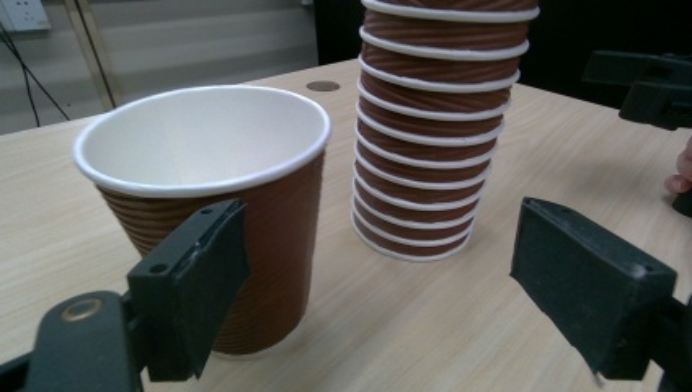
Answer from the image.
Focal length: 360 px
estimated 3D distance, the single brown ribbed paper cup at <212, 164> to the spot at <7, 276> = 15.3 cm.
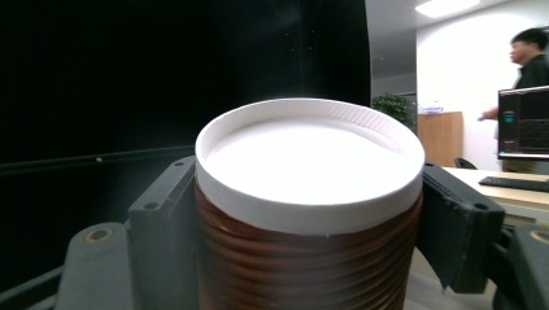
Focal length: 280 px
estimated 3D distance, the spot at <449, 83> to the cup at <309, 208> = 483.5 cm.
